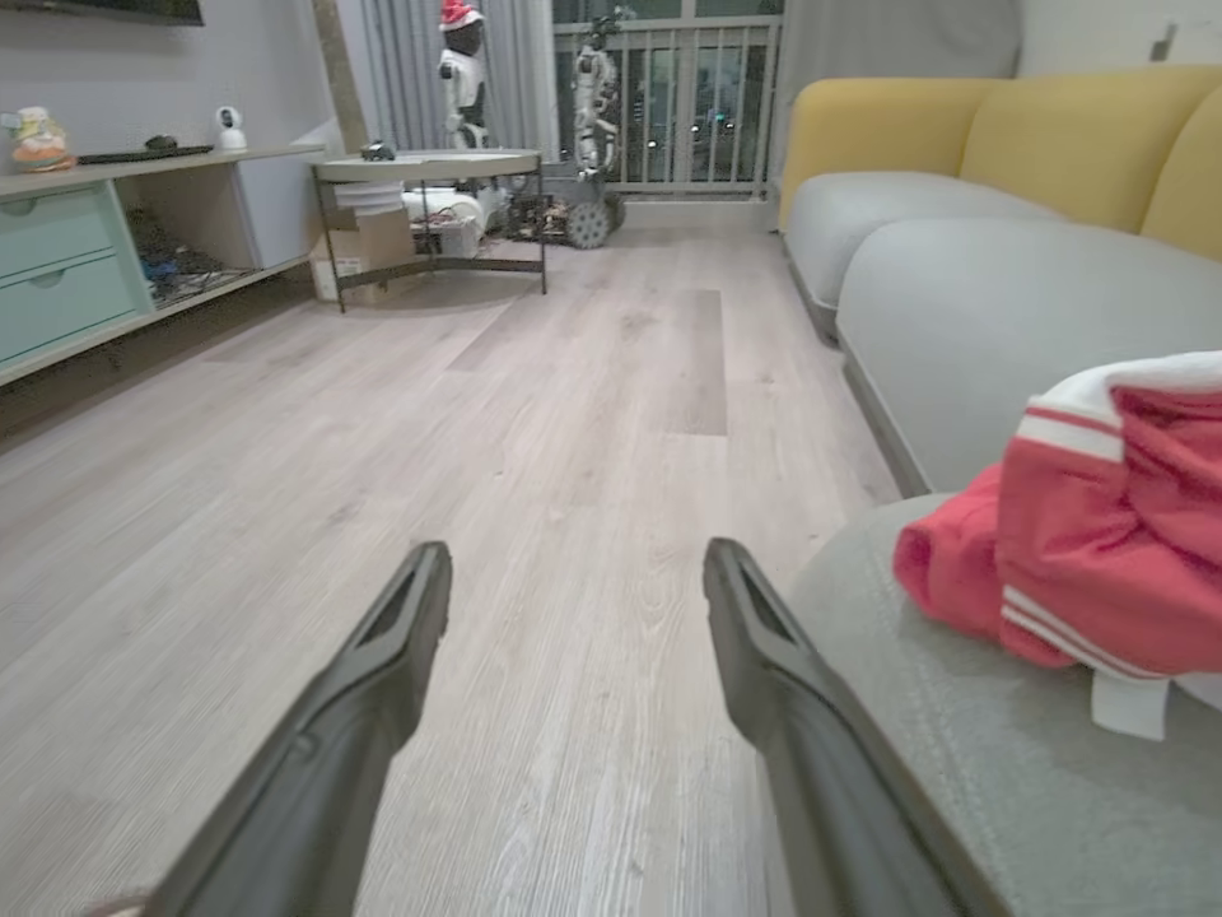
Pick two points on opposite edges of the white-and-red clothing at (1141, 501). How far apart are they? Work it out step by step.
True size ≈ 15.8 cm
Endpoints: (1141, 361), (1141, 734)
Size in the image = 734 − 361 = 373 px
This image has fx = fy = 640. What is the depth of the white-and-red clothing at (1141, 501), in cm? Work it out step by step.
Depth = focal length × true size / size in the image = 640 × 15.8 / 373 = 27.1 cm
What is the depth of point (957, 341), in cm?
89.5
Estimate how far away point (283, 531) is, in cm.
107.1
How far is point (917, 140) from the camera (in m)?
2.527
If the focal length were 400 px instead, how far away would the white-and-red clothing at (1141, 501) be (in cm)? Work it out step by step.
Depth = focal length × true size / size in the image = 400 × 15.8 / 373 = 16.9 cm
